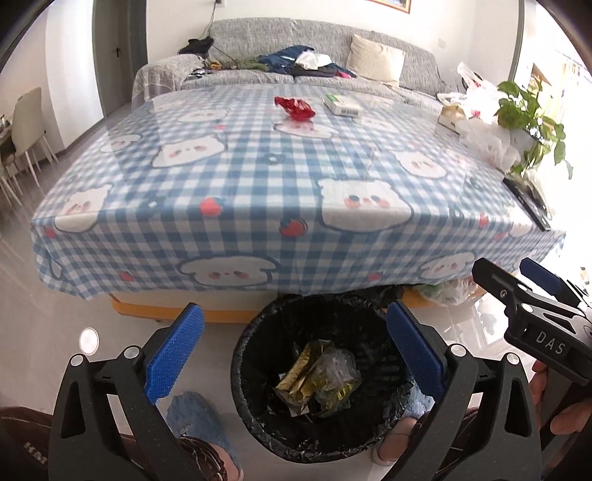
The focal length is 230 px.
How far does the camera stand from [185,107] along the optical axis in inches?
16.29

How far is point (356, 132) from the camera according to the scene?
13.60 inches

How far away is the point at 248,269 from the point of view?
268 millimetres

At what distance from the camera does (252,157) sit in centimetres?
25.8

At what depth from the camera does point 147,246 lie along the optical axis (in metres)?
0.218

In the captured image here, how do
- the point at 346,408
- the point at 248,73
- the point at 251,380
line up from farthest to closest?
1. the point at 248,73
2. the point at 346,408
3. the point at 251,380

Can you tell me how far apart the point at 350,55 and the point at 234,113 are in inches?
60.94

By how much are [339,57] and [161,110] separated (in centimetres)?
151.1

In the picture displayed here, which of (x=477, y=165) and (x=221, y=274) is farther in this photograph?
(x=477, y=165)

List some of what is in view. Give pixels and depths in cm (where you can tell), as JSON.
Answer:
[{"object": "table", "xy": [259, 192], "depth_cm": 21.5}, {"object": "clear bag", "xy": [335, 374]}, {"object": "red wrapper", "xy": [295, 107], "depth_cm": 35.4}, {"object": "small white box", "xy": [342, 105], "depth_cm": 38.6}]

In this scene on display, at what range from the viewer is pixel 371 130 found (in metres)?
0.367

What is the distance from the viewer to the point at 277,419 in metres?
0.286

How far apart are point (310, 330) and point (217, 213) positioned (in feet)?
1.146

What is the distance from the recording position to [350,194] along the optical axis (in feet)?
0.736

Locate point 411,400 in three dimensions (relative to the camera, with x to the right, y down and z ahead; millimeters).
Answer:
(185, 247, 259)

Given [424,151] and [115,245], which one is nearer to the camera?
[115,245]

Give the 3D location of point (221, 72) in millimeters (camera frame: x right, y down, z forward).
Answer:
(-435, -1025, 1037)

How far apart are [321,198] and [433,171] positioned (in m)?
0.217
